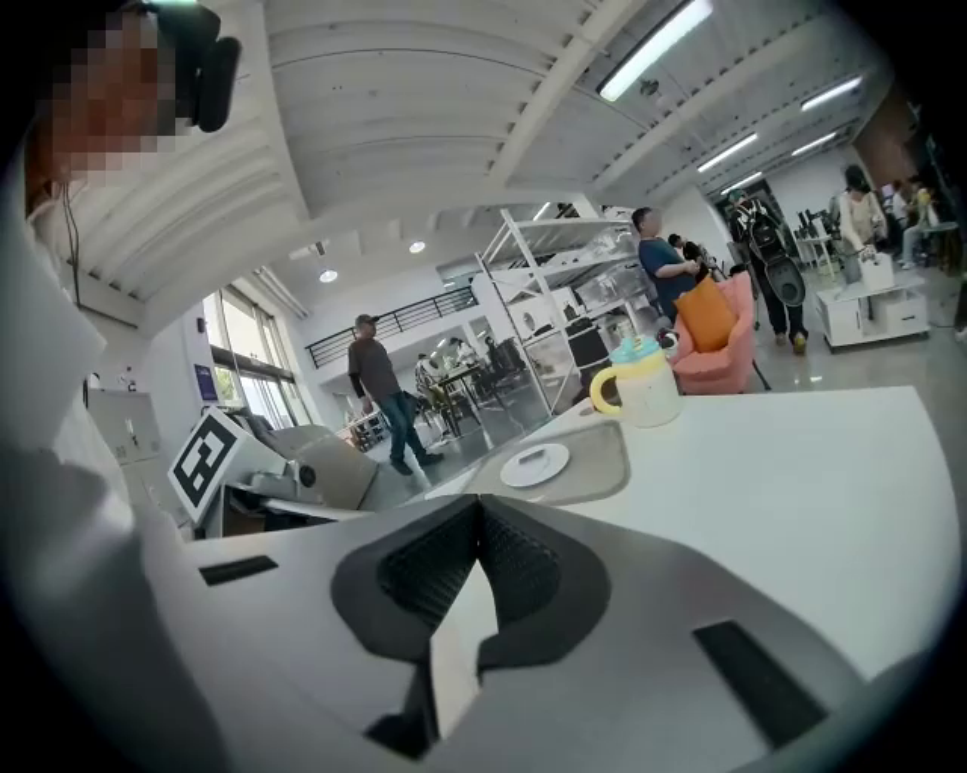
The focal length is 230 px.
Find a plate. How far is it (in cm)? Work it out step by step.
Location: (529, 468)
Endpoints: (503, 481), (567, 449)
Size in the image = sqrt((567 - 503)^2 + (481 - 449)^2) = 72 px
True size: about 14.7 cm
Depth = focal length * true size / size in the image = 230 * 14.7 / 72 = 47.0 cm
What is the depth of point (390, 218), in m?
1.64
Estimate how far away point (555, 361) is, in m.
1.92
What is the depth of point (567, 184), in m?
2.47
